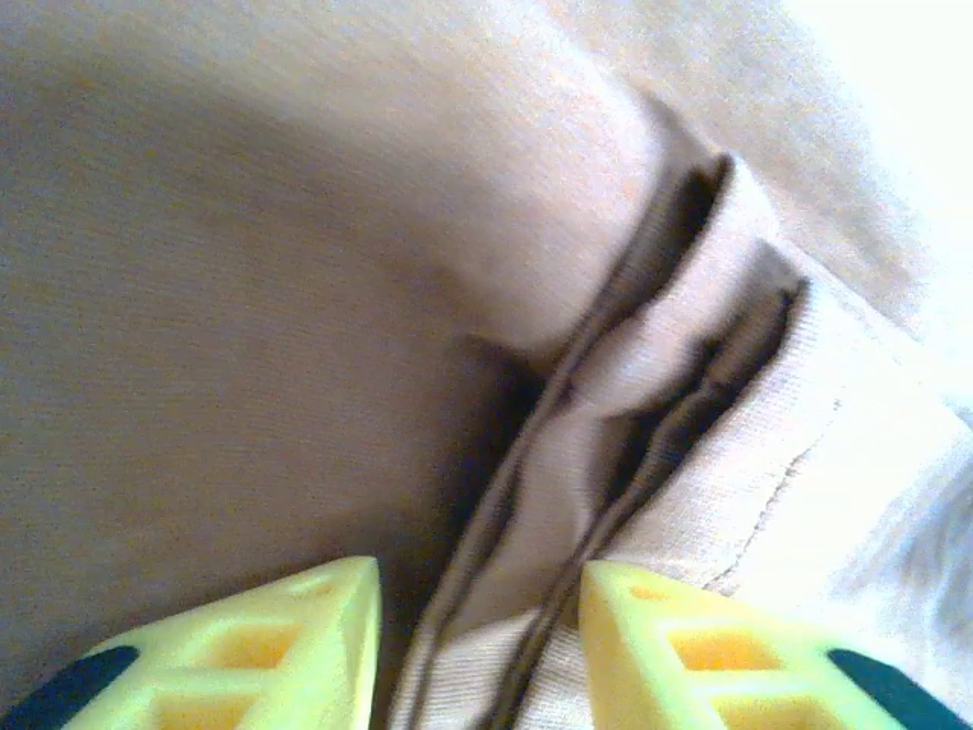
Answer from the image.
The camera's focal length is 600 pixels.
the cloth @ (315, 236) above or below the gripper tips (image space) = above
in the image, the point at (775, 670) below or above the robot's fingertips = below
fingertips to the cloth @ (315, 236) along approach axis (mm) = 18
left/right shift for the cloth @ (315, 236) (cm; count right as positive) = -2.5
